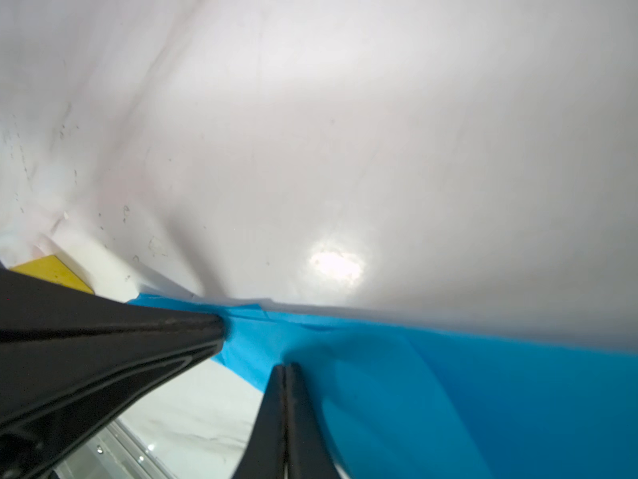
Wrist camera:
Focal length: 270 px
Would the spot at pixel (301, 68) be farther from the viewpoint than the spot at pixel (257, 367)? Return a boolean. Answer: False
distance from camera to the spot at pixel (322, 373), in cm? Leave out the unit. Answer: 8.9
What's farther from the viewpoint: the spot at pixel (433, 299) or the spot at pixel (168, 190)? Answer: spot at pixel (168, 190)
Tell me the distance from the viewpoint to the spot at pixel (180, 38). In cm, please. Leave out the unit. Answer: 7.2
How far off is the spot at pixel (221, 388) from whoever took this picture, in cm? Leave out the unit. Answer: 12.5
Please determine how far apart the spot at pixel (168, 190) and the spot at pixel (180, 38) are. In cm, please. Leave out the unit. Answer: 4.8
